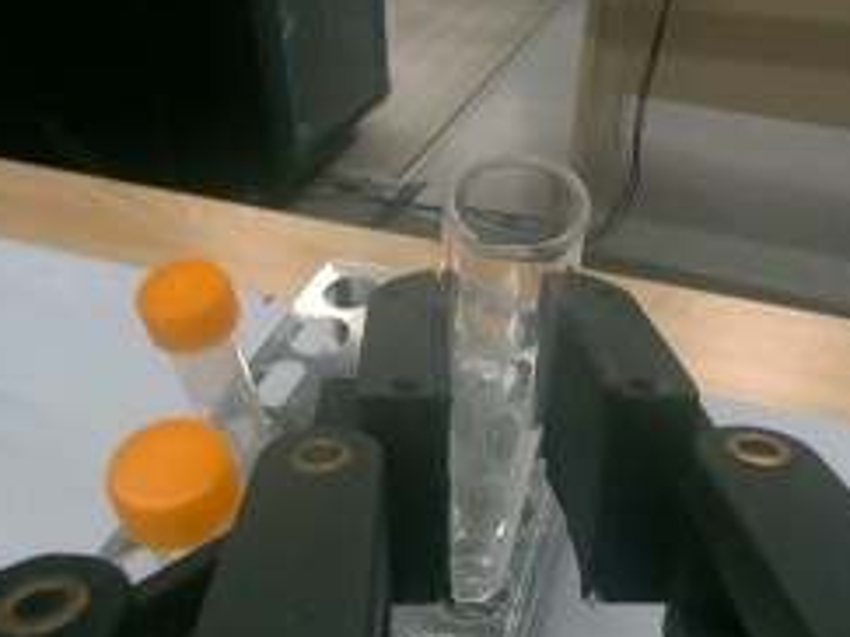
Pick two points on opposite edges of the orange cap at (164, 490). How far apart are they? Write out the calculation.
Physical size ≈ 2.1 cm
Edges: (117, 514), (233, 456)
Apparent size = √((233 − 117)² + (514 − 456)²) = 130 px
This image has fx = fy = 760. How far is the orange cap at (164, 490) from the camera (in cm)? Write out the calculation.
Distance from the camera = focal length × physical size ÷ apparent size = 760 × 2.1 ÷ 130 = 12.3 cm
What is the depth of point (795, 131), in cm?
209.2
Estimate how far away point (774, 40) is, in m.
1.257
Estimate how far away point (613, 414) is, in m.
0.073
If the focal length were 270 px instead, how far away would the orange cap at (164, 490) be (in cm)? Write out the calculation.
Distance from the camera = focal length × physical size ÷ apparent size = 270 × 2.1 ÷ 130 = 4.4 cm
